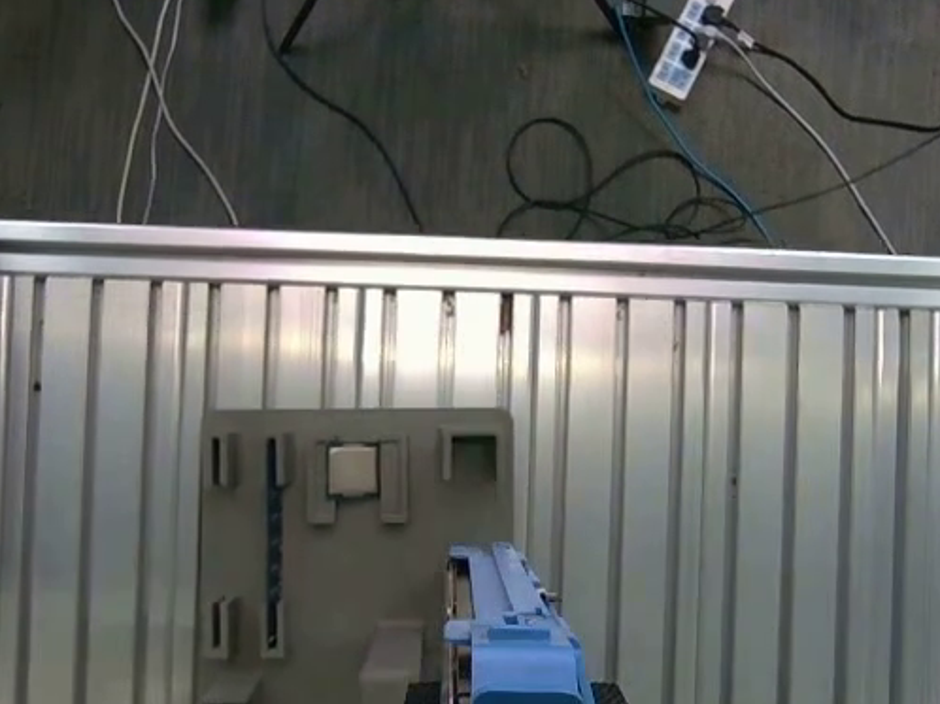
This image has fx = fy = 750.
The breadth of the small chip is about 3.2 centimetres.
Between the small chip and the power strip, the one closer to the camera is the small chip.
